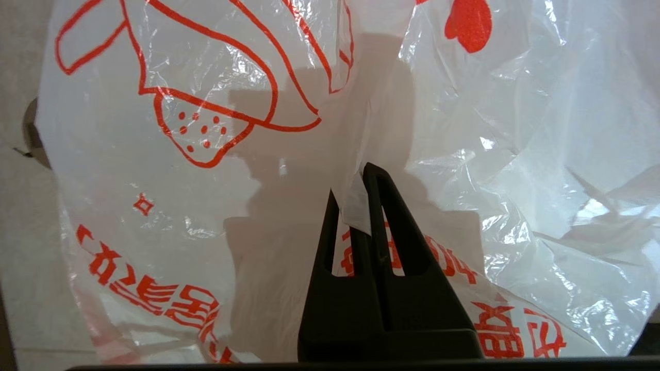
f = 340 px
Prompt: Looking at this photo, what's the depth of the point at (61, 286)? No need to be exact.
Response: 27cm

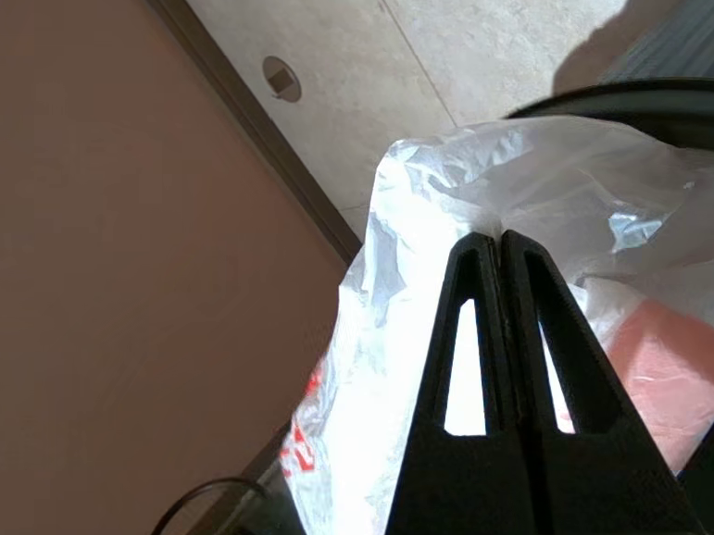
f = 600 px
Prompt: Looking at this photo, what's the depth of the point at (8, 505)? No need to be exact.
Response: 72cm

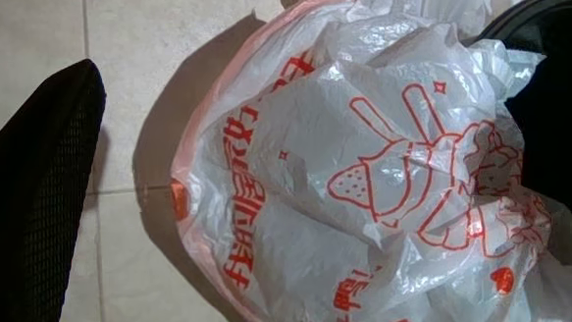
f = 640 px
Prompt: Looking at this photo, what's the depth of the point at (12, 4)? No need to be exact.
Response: 57cm

